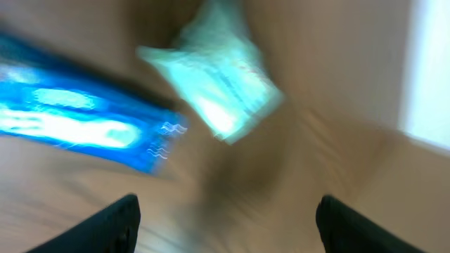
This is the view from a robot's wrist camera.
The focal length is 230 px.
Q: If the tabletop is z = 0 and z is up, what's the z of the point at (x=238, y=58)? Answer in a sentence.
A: It's 2.8 cm up.
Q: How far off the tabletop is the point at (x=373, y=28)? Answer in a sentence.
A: Its height is 0.0 cm.
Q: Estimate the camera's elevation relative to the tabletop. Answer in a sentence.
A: The camera is at 18.5 cm.
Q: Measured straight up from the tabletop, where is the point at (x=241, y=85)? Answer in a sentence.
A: It's 2.9 cm up.
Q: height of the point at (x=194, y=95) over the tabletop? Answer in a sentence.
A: Its height is 1.7 cm.
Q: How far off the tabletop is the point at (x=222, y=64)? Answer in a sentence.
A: Its height is 2.5 cm.
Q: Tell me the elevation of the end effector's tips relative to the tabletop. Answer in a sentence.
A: I'd estimate 12.8 cm.
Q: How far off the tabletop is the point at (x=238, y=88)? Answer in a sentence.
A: It's 2.9 cm up.
